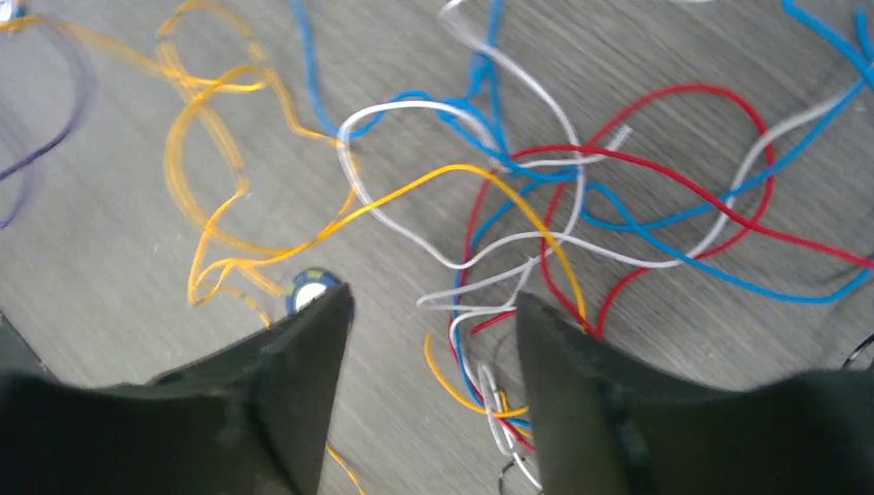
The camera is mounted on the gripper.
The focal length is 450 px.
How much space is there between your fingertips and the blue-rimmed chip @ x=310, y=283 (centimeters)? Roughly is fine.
I estimate 10 centimeters.
